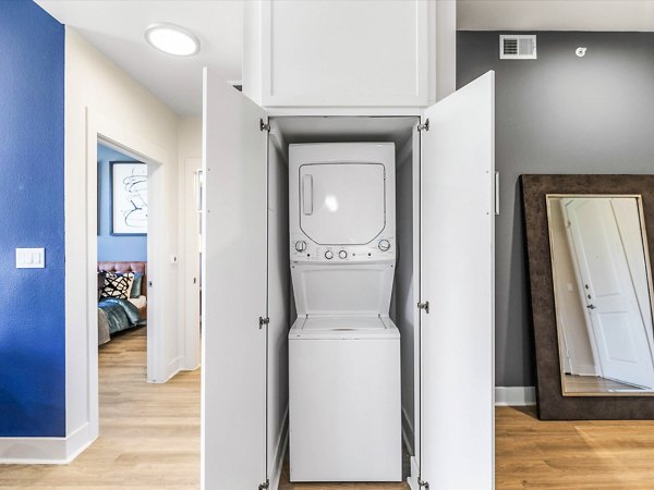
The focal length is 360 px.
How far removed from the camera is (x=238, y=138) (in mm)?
1420

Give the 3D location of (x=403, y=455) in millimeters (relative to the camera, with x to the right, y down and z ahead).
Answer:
(458, 1257, 2176)

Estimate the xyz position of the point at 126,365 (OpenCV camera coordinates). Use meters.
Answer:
(-2.11, 1.27, 3.84)

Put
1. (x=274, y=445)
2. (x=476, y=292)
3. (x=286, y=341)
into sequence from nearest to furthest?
(x=476, y=292) < (x=274, y=445) < (x=286, y=341)

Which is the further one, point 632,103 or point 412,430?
point 632,103

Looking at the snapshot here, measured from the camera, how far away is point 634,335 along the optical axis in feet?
8.25

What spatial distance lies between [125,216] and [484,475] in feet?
19.3

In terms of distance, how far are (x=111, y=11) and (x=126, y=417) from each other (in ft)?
8.82

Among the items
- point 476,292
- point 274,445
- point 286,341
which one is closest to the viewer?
point 476,292

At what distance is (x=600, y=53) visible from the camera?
105 inches

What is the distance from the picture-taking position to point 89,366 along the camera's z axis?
2.35 metres

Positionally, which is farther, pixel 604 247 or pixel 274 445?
pixel 604 247

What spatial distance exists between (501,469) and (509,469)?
41mm

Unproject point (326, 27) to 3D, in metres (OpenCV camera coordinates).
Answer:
(0.00, -0.96, 1.61)

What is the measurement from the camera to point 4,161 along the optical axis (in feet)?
7.08

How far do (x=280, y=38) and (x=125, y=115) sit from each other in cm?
181

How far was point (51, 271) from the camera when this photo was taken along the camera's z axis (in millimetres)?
2145

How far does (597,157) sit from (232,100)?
269 centimetres

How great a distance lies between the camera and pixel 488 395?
4.06ft

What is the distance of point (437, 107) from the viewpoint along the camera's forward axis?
1.53 m

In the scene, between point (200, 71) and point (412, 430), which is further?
point (200, 71)

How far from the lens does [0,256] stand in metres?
2.16

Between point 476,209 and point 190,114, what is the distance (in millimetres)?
3299
